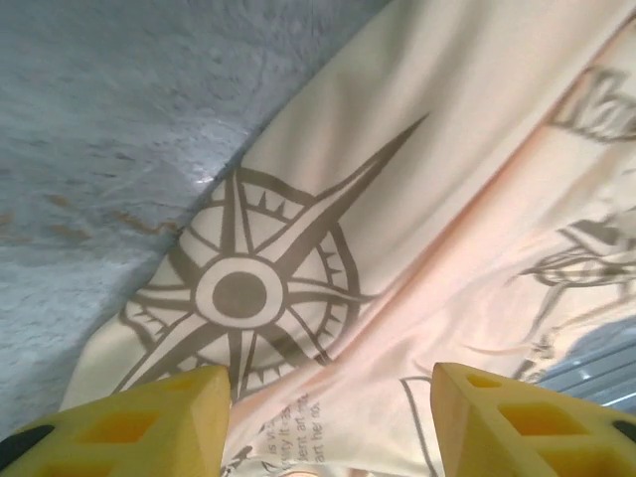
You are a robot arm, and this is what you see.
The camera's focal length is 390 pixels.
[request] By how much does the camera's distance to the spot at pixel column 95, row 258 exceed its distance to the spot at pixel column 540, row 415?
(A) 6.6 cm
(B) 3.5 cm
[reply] (B) 3.5 cm
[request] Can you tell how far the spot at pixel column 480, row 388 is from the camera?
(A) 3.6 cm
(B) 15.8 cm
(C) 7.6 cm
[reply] (C) 7.6 cm
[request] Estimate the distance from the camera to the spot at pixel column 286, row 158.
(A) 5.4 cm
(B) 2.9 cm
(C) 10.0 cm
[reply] (C) 10.0 cm
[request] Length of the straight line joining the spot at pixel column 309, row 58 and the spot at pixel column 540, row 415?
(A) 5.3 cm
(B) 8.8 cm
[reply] (B) 8.8 cm
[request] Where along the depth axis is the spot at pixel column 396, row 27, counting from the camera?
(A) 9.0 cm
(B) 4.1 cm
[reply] (A) 9.0 cm
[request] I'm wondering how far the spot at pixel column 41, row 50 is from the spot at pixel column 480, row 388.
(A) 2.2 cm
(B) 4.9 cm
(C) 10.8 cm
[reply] (C) 10.8 cm
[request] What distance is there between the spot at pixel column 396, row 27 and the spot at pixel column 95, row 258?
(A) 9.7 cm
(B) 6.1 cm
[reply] (A) 9.7 cm
